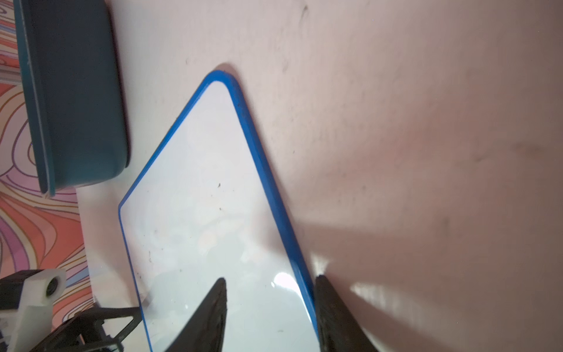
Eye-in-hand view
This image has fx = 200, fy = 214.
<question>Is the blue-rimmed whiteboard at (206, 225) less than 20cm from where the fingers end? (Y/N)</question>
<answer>Y</answer>
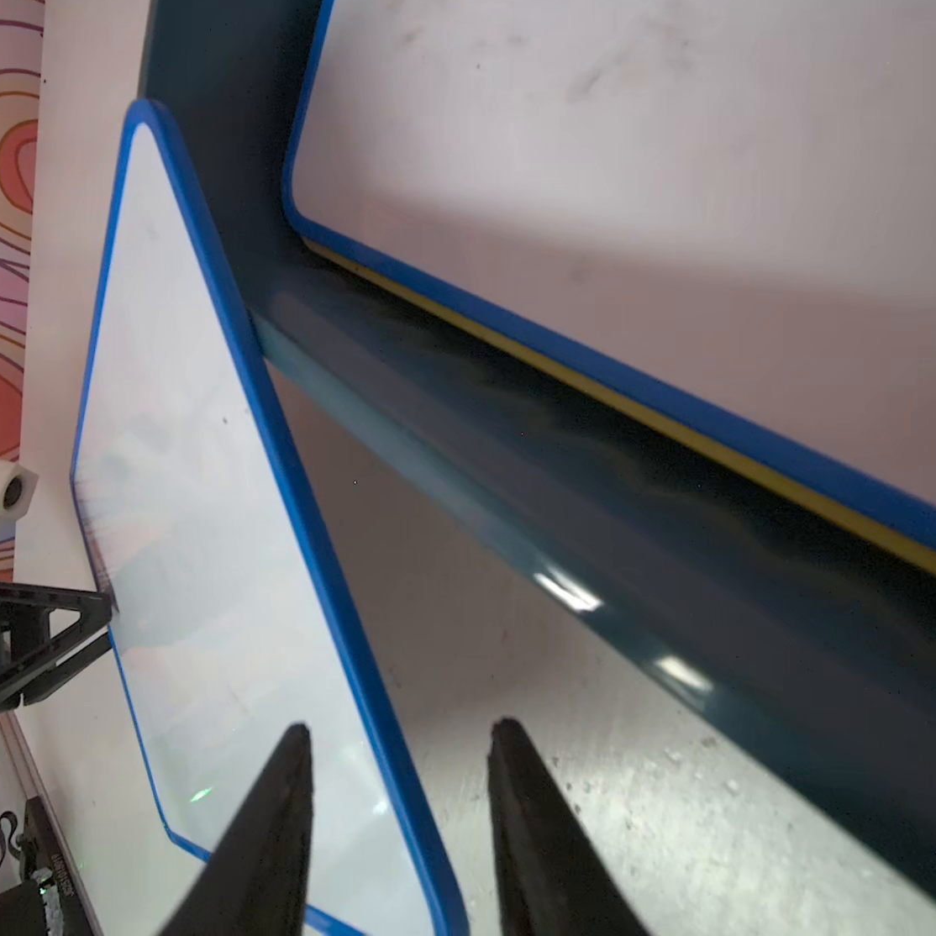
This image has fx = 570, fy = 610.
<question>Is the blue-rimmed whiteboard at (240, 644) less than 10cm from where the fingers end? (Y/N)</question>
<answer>Y</answer>
